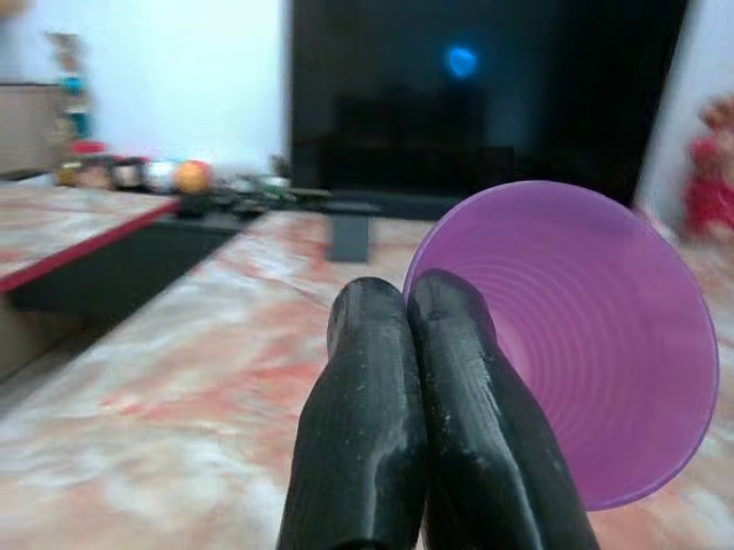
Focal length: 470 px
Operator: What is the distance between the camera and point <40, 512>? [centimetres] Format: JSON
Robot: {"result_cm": 26.8}
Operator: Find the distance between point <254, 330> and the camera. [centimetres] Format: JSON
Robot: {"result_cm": 47.4}
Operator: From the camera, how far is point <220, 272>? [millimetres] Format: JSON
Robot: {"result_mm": 609}
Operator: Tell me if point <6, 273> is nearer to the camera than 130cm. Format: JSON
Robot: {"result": true}
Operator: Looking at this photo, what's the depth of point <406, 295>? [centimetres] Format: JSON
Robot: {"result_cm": 10.0}
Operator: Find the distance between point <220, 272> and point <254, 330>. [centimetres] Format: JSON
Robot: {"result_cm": 16.7}
